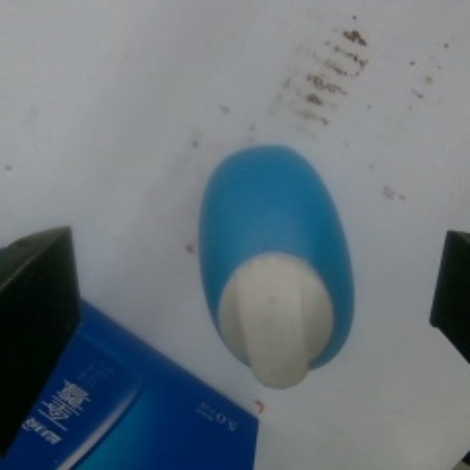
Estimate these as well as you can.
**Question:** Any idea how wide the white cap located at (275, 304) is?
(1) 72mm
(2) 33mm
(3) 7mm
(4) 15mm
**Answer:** 2

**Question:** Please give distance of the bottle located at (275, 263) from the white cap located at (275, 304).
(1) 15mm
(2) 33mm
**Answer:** 1

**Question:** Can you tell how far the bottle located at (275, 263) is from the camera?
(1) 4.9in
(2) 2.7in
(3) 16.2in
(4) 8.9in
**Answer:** 1

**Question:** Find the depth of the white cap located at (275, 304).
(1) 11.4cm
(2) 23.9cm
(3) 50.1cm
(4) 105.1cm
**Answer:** 1

